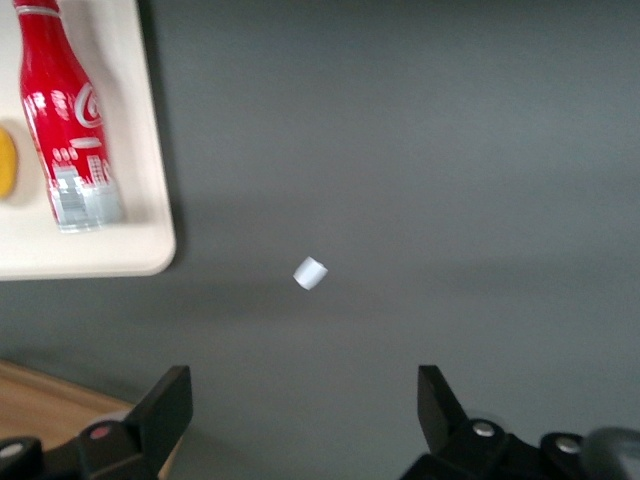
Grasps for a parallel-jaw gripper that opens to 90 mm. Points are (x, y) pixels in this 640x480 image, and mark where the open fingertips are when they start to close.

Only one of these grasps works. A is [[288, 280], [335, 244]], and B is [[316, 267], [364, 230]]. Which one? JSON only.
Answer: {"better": "A", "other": "finger_hits_object"}

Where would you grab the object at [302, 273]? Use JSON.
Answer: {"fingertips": [[295, 250], [327, 275]]}

